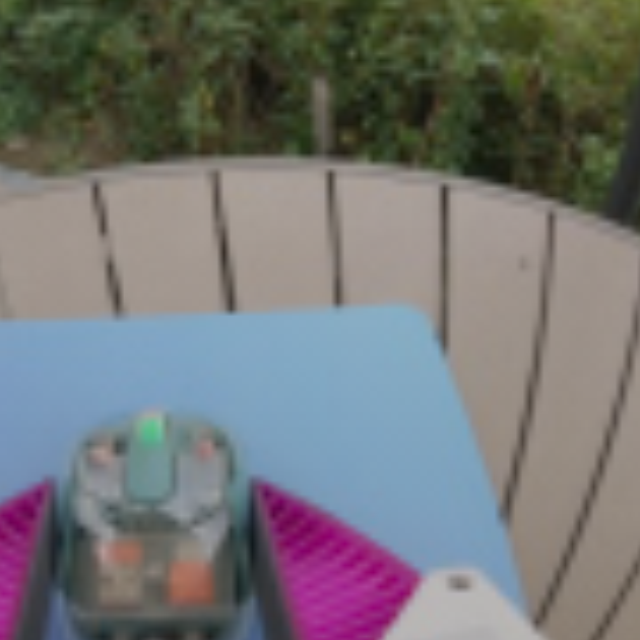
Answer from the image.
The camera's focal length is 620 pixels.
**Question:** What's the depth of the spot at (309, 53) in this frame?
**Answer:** About 1456 mm.

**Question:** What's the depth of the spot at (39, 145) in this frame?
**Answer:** About 1733 mm.

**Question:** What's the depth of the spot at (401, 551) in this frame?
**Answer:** About 209 mm.

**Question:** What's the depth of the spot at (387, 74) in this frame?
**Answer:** About 1389 mm.

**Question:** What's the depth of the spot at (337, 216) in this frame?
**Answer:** About 352 mm.

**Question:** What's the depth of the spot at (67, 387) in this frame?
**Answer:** About 240 mm.

